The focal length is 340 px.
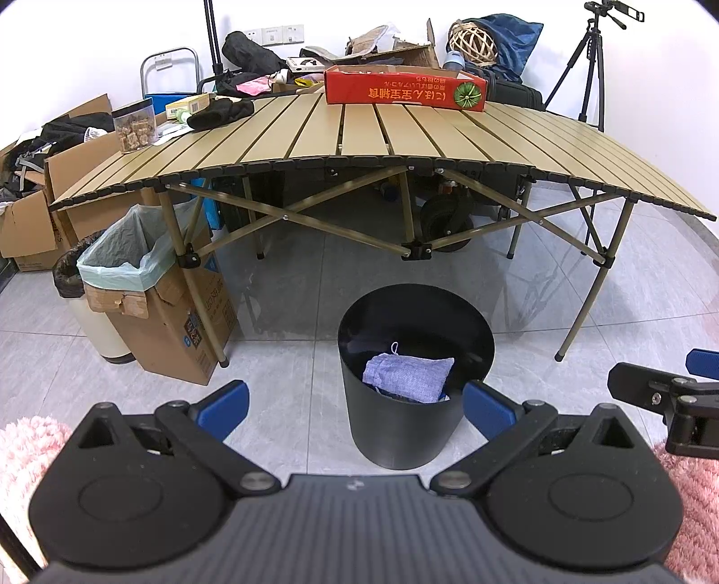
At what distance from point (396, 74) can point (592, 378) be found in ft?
2.755

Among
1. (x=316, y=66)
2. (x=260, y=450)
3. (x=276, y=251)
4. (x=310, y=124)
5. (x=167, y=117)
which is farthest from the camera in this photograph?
(x=276, y=251)

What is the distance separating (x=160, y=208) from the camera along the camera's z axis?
0.646 metres

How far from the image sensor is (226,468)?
0.061m

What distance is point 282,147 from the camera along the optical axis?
0.388m

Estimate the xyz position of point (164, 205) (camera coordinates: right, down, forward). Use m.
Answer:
(-0.311, -0.152, 0.461)

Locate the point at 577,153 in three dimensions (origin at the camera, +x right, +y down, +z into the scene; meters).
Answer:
(0.372, -0.249, 0.439)

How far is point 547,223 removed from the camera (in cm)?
48.1

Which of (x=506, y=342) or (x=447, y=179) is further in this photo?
(x=447, y=179)

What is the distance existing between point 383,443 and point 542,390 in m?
0.434

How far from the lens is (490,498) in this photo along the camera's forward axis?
51mm

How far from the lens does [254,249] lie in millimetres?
1098

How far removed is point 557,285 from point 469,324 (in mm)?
656

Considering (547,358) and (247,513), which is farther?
(547,358)

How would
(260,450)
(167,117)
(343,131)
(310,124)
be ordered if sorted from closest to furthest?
(343,131)
(310,124)
(260,450)
(167,117)

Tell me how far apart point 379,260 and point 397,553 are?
100.7 cm

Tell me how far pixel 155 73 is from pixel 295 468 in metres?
1.645

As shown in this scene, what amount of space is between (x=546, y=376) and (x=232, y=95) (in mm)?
1173

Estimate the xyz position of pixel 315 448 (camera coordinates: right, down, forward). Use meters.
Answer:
(-0.082, 0.288, 0.606)

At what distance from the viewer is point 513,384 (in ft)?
2.289

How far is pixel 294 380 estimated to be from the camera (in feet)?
2.377

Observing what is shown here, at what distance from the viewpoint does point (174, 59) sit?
1033 mm

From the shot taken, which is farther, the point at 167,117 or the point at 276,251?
the point at 276,251
